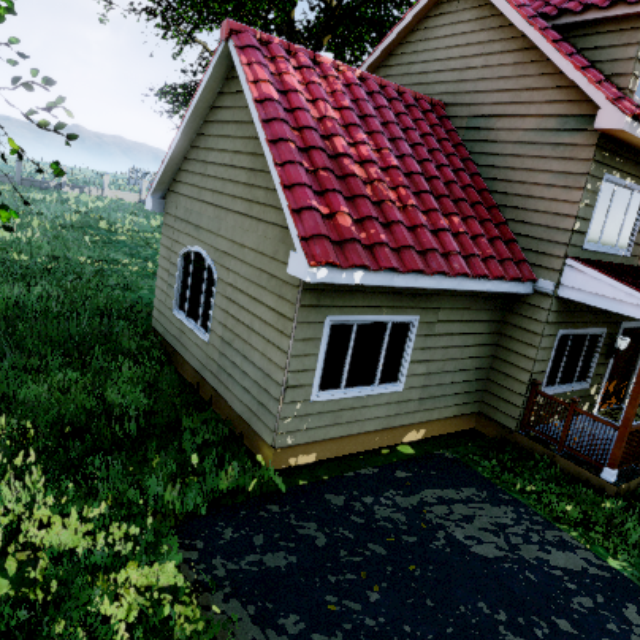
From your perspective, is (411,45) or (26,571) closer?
(26,571)

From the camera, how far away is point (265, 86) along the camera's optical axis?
25.6ft

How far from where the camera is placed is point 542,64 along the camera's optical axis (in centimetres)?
941

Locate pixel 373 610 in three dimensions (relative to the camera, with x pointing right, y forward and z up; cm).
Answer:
(58, 555, -312)

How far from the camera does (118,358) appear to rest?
1056cm

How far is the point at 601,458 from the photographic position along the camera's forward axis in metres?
8.77

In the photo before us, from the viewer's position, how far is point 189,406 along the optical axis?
9.14 metres

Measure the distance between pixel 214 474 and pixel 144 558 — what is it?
1.80m

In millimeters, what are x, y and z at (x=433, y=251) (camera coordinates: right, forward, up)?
(1809, 7988, 1110)

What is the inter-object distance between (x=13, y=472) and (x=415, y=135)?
8475 millimetres

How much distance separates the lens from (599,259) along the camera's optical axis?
9.84 metres

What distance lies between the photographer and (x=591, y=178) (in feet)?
29.0

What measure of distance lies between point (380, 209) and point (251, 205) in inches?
84.7

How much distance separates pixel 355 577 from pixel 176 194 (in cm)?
849

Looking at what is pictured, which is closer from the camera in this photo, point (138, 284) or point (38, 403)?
point (38, 403)

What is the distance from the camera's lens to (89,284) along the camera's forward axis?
15.8 meters

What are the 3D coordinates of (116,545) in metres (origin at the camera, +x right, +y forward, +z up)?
(-2.18, 5.59, -2.42)

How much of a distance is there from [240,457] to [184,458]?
0.92 metres

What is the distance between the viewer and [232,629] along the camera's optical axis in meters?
4.78

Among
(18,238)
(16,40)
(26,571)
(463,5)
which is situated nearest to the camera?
(26,571)

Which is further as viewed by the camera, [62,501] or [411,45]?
[411,45]

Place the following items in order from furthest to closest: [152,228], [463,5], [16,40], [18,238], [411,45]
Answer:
[152,228]
[18,238]
[411,45]
[463,5]
[16,40]

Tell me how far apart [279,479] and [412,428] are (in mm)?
3224
